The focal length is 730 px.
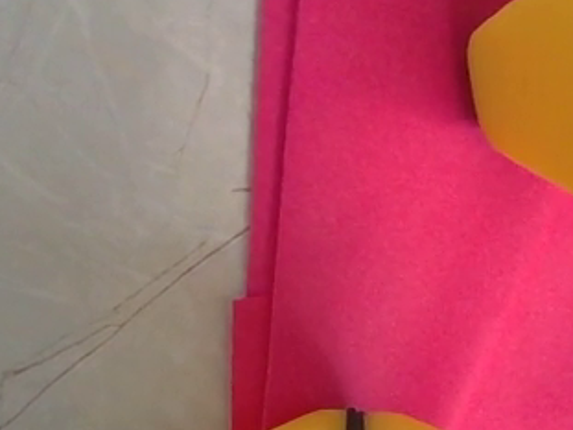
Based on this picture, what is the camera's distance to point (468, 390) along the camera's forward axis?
10.1cm

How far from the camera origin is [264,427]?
91 millimetres

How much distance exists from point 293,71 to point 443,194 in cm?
2.6

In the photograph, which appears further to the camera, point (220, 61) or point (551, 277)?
point (551, 277)

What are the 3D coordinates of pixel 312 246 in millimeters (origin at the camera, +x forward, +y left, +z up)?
(89, -3, -4)

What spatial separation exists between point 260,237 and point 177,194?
11mm

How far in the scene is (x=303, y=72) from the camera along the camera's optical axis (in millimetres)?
85

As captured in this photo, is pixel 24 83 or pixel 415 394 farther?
pixel 415 394

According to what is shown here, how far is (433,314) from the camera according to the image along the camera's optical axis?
9.7 cm

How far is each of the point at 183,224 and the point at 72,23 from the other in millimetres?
25

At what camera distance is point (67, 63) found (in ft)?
0.26

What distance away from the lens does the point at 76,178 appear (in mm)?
80

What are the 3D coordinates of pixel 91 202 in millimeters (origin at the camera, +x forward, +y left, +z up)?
(81, 21, 2)

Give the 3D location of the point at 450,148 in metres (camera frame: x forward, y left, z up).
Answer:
(0.093, -0.021, 0.009)

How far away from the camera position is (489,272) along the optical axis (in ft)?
0.32

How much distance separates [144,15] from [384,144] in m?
0.03

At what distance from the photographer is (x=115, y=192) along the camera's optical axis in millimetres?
82

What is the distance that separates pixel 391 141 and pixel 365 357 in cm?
2.8

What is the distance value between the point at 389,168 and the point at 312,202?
11 millimetres

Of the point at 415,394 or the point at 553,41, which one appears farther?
the point at 415,394

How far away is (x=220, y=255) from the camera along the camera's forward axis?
0.286 feet
